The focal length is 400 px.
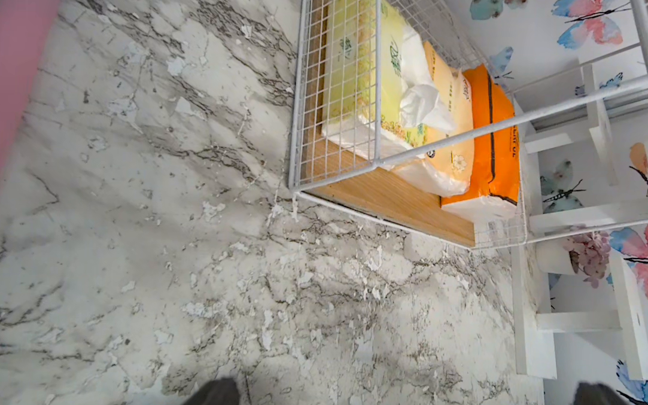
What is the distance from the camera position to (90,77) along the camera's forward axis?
22.8 cm

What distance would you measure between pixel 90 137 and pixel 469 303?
0.422 meters

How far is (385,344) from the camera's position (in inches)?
14.16

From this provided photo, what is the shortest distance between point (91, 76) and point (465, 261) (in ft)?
1.386

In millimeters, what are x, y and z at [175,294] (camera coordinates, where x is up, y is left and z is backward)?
(-46, 77, -242)

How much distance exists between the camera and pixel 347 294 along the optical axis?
33.5 centimetres

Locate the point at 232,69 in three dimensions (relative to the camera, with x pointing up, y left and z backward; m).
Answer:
(0.085, 0.059, -0.287)

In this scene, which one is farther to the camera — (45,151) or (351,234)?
(351,234)

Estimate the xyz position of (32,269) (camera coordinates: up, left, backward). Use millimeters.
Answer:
(-26, 120, -203)

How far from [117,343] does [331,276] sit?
0.148 metres

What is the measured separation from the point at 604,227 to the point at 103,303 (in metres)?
0.648

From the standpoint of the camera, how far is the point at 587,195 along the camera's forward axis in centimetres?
72.5

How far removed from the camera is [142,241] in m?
0.234

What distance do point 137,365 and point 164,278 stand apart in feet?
0.131

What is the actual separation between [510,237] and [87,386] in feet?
1.844

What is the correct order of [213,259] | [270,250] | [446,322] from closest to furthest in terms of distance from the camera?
1. [213,259]
2. [270,250]
3. [446,322]

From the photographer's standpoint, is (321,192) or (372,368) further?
(372,368)

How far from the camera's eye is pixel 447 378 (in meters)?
0.423

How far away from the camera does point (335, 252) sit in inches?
13.08

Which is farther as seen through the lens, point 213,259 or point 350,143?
point 350,143

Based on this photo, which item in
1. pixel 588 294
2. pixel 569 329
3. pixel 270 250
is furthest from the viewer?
pixel 588 294

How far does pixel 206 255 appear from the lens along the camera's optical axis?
0.258 metres

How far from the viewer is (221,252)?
264 millimetres
